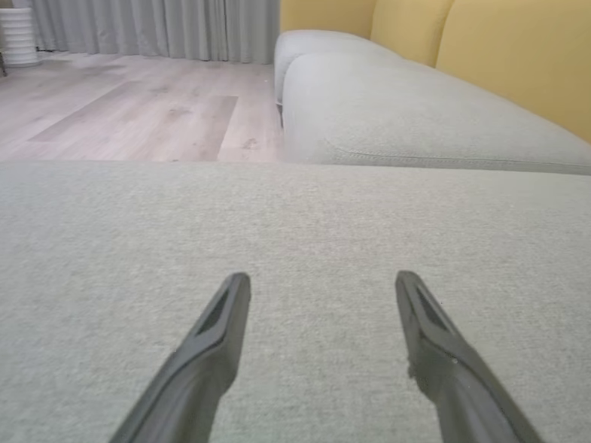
Q1. Locate a cushion and estimate the distance from the camera (centimeters). If something is missing from the image, reply "missing".
A1. column 516, row 283, 21.5 centimetres

Q2. Is the white cylinder more distant from the camera than 100 centimetres? (Y/N)
If something is missing from the image, reply "missing".
A2. Y

